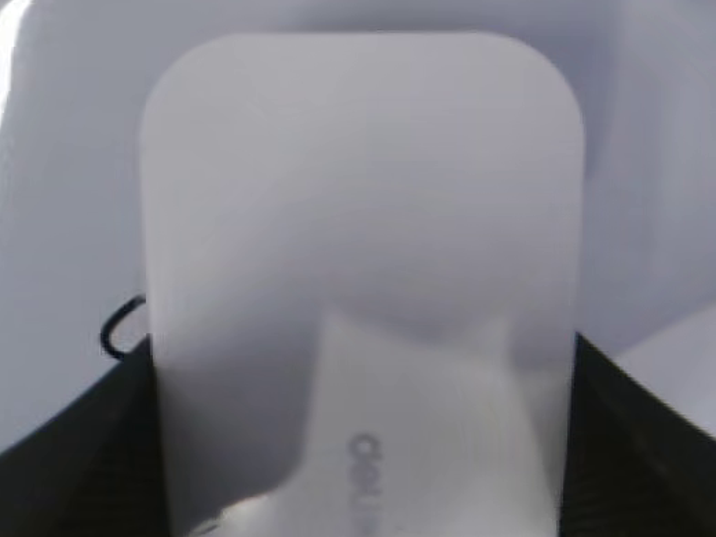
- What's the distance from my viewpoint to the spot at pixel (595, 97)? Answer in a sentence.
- It's 121 millimeters away.
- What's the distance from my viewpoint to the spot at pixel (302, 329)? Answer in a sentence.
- It's 97 millimeters away.
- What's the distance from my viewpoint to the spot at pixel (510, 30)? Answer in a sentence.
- It's 118 millimeters away.
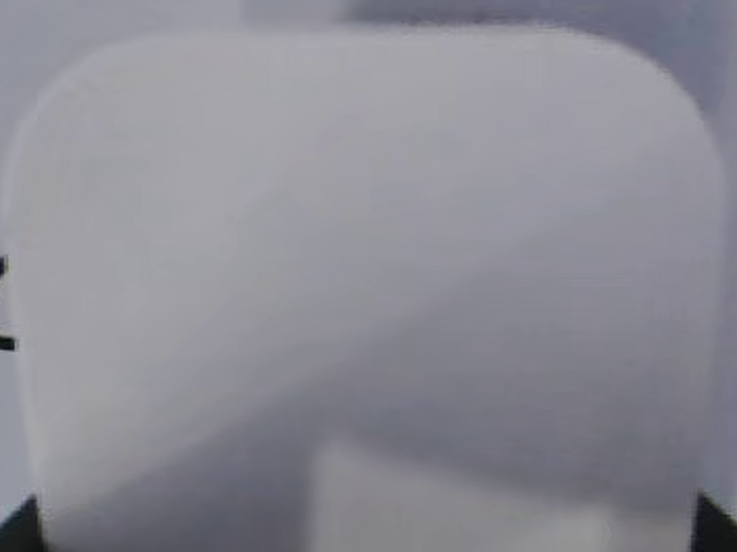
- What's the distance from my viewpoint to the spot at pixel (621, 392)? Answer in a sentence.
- It's 93 millimeters away.
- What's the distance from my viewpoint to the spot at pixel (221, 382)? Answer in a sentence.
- It's 93 millimeters away.
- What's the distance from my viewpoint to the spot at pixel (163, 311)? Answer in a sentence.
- It's 92 millimeters away.
